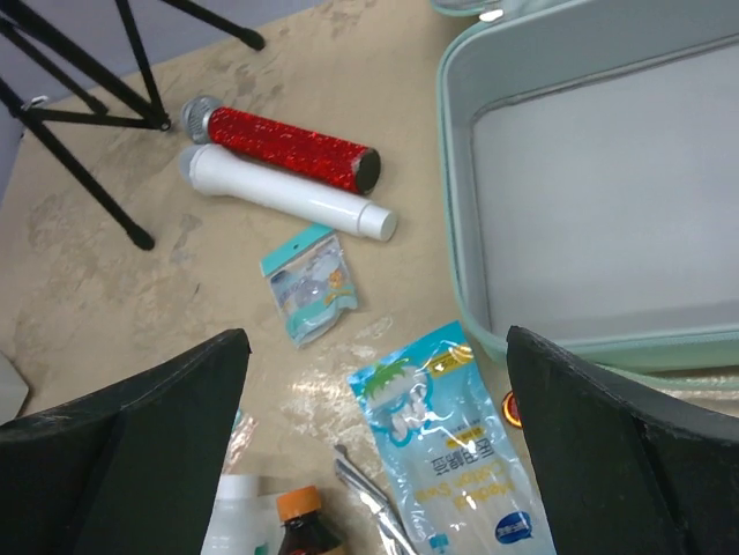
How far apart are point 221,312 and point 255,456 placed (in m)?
0.132

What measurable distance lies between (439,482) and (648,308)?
0.559ft

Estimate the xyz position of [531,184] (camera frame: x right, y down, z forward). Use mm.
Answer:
(113, -74, 335)

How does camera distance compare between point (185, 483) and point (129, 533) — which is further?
point (185, 483)

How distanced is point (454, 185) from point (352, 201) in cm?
11.2

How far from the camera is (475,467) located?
0.279 meters

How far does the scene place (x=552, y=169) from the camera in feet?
1.091

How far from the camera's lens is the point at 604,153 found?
32.1 cm

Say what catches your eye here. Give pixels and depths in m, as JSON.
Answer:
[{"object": "pouch", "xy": [450, 444], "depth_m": 0.287}]

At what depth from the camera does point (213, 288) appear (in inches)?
16.85

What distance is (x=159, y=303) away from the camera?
17.64 inches

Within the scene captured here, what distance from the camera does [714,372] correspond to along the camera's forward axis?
0.257m

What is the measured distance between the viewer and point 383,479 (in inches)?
12.38

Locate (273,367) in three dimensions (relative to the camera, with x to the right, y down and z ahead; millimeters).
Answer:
(-88, 68, 377)

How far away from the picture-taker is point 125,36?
1.884 feet

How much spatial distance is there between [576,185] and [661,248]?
0.231ft

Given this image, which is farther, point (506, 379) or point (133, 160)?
point (133, 160)
